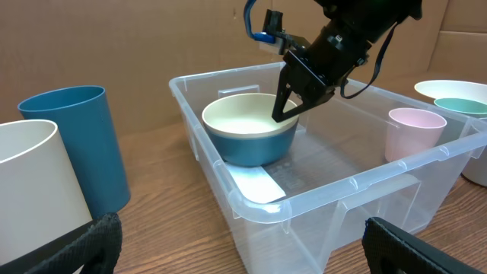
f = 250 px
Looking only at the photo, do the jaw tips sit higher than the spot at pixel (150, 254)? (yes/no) yes
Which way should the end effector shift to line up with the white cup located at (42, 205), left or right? left
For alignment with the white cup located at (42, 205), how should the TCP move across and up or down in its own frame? 0.169m left, 0.069m down
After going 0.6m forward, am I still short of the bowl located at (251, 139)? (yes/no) no
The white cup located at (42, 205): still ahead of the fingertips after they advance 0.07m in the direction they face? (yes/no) yes
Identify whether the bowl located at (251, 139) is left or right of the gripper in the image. right
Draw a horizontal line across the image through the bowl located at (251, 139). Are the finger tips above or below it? below
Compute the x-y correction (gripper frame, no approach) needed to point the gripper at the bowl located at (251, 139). 0.010m right, 0.092m down
